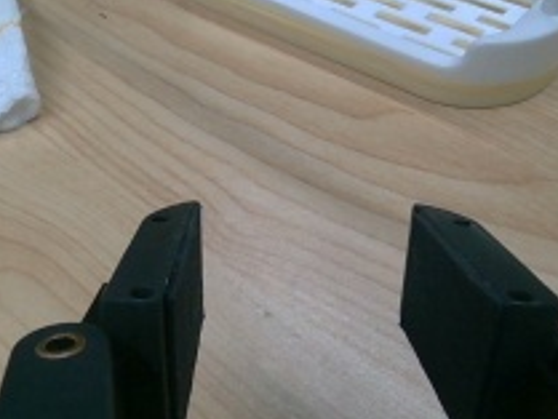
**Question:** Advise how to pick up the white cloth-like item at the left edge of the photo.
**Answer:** Pinch it gently between the jaws and lift it slowly, since it looks soft.

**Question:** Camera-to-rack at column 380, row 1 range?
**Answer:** From where the picture was taken, the rack at column 380, row 1 is about 227 millimeters away.

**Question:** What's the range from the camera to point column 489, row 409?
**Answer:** Point column 489, row 409 sits 76 millimeters from the camera.

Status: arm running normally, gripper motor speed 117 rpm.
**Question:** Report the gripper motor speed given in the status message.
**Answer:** The gripper motor speed is 117 rpm.

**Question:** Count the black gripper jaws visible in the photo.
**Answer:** Two jaws

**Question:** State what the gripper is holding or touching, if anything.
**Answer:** The gripper isn't holding anything; its jaws are open and empty.

